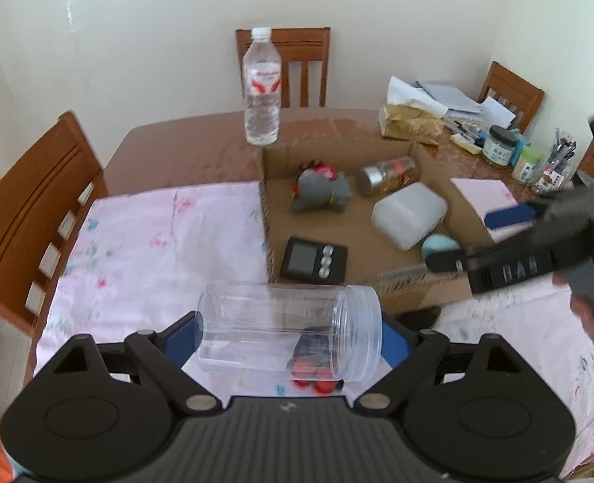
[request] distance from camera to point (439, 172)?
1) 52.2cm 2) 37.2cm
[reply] 2
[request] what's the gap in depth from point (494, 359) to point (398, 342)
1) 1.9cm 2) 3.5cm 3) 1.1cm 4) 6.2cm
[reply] 2
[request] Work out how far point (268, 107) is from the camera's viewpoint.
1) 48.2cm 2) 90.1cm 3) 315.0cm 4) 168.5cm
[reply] 1
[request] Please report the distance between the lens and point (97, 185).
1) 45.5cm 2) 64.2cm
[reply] 1
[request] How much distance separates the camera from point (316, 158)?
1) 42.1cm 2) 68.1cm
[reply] 1
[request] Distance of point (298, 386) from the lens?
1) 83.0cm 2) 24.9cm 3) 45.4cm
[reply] 2
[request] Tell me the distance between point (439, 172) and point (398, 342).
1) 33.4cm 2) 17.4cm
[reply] 1
